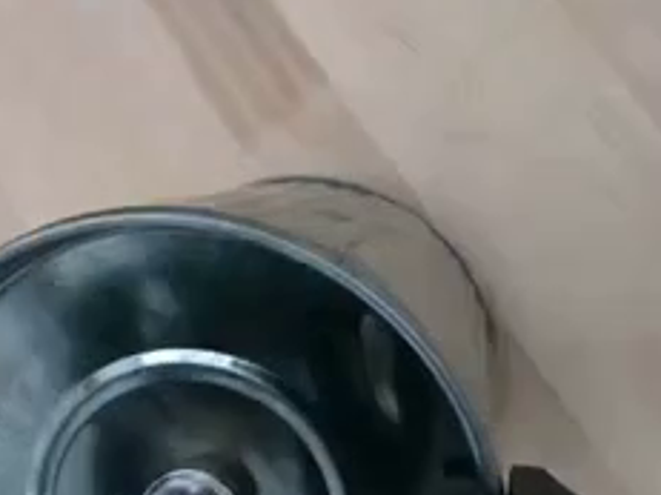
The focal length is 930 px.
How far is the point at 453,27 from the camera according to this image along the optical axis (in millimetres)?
197

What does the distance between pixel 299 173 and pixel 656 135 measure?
0.270 feet

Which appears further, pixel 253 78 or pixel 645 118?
pixel 253 78

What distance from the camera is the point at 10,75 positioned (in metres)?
0.267

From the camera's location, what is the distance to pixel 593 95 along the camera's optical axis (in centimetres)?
18.1

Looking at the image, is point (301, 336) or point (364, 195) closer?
point (301, 336)

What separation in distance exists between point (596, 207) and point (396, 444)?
0.086 m

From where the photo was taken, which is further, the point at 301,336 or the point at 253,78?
the point at 253,78

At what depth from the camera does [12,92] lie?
267 mm

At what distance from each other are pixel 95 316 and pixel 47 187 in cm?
14.8

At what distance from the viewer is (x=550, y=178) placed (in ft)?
0.614

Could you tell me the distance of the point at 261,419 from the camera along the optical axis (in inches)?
4.72

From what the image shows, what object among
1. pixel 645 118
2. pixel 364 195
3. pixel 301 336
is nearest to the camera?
pixel 301 336

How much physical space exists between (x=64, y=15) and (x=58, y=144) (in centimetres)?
3.3

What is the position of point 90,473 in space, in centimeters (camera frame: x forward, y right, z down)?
(12.5, -3.2, 3.1)

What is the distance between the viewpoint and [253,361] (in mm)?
120

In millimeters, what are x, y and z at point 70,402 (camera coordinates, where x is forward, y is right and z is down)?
(125, -35, 21)

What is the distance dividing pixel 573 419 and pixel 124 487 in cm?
10.1

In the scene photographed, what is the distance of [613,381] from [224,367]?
95 mm

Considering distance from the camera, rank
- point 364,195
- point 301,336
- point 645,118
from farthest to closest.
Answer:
1. point 364,195
2. point 645,118
3. point 301,336

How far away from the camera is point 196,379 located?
121 mm

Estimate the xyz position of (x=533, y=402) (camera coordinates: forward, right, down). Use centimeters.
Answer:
(19.1, 4.4, 3.3)

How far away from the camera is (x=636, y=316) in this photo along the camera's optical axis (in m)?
0.179
